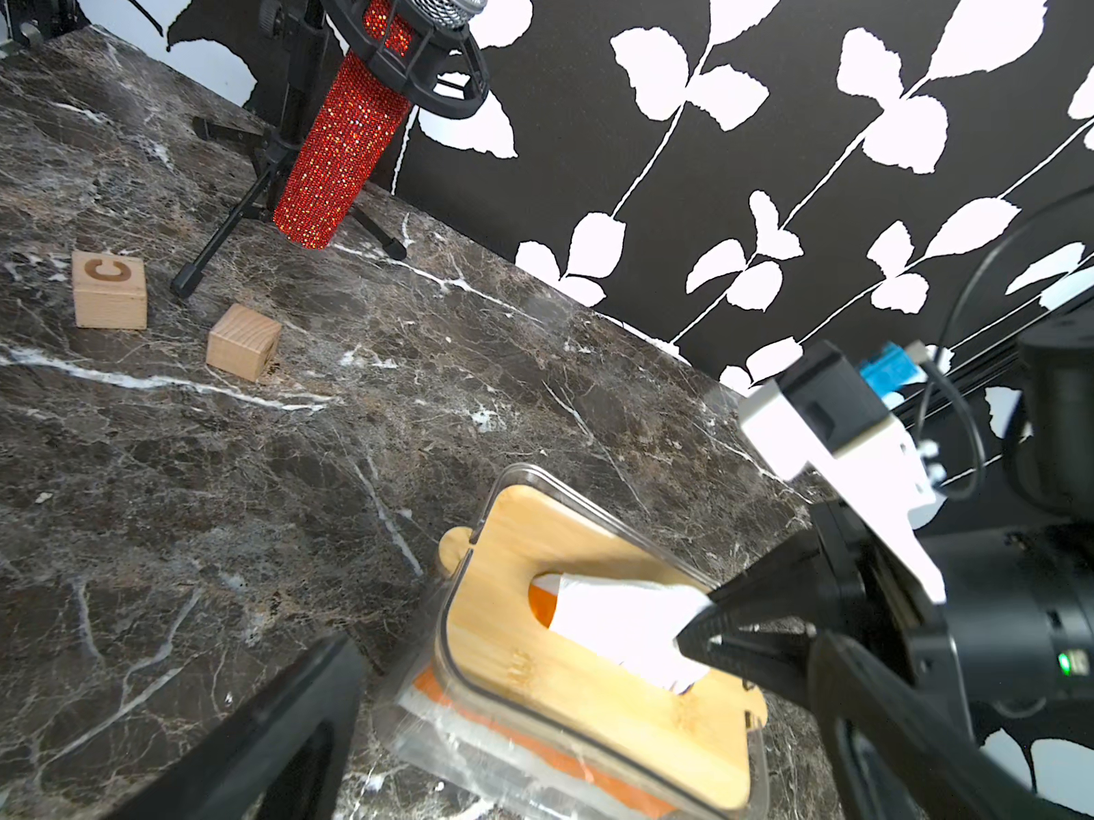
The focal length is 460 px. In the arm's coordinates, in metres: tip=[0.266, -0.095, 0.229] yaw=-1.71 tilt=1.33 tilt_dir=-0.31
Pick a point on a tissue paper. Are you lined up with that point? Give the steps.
Tissue paper: pixel (625, 626)
Where the gripper would land if it went straight down: (325, 798)
Offset right in the picture ≈ 0.092 m
Offset up in the picture ≈ 0.056 m
Picture right, in the arm's axes = (cos(yaw), sin(yaw)) = (cos(-1.71), sin(-1.71)) = (-0.139, -0.990)
Picture up, in the arm's axes = (-sin(yaw), cos(yaw)) = (0.990, -0.139)
Move = offset right · picture right + offset up · picture up = 0.092 · (-0.139, -0.990) + 0.056 · (0.990, -0.139) = (0.043, -0.099) m
Goal = tip + move = (0.266, -0.095) + (0.043, -0.099) = (0.309, -0.194) m
Distance to move = √(0.043² + (-0.099)²) = 0.108 m
Lined up (within 0.02 m)? 0.108 ≥ 0.02, so no
